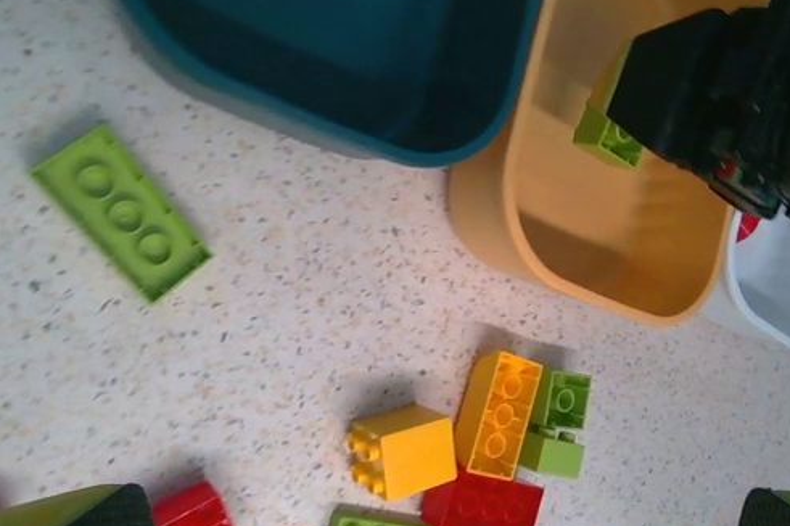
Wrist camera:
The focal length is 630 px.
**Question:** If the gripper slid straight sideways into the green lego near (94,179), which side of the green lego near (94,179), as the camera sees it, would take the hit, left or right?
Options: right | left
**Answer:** right

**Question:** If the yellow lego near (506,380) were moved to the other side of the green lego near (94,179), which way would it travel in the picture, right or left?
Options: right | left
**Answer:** left

